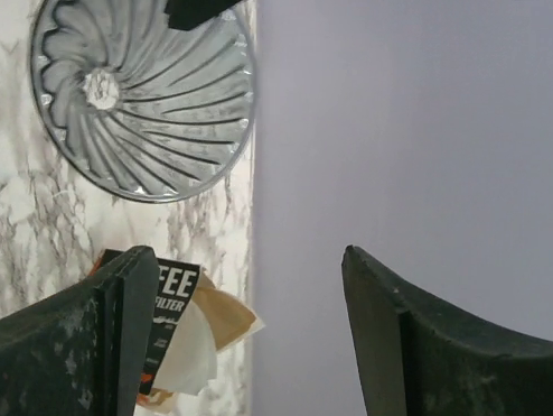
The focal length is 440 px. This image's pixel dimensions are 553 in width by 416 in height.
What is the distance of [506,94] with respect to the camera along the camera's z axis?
0.629 meters

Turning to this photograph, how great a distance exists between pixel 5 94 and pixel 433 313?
0.428 m

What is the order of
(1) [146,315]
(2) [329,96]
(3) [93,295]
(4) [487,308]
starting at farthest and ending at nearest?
(2) [329,96], (4) [487,308], (1) [146,315], (3) [93,295]

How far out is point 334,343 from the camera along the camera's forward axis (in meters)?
0.789

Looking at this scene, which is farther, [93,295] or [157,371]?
[157,371]

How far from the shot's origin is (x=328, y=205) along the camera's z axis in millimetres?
771

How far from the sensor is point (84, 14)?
174 mm

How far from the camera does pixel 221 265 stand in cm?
73.7

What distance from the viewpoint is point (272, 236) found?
0.825m

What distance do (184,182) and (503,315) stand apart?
612mm

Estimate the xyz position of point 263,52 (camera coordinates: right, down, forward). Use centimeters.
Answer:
(-2.4, -28.8, 80.4)

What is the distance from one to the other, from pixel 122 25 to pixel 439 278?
631 millimetres

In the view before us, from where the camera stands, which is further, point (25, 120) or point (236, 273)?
point (236, 273)

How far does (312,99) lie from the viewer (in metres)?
0.768

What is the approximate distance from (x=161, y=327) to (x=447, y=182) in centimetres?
47.8

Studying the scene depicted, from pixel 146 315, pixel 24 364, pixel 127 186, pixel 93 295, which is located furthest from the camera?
pixel 127 186

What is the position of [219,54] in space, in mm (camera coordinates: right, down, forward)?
(-29, -79, 223)

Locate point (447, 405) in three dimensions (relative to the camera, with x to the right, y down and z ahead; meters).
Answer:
(0.024, 0.028, 0.064)

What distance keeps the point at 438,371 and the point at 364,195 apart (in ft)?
2.254

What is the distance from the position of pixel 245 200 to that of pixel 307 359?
31.4 centimetres

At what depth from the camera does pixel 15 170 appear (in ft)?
1.321

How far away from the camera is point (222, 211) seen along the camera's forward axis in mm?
730

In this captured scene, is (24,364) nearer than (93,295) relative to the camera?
Yes
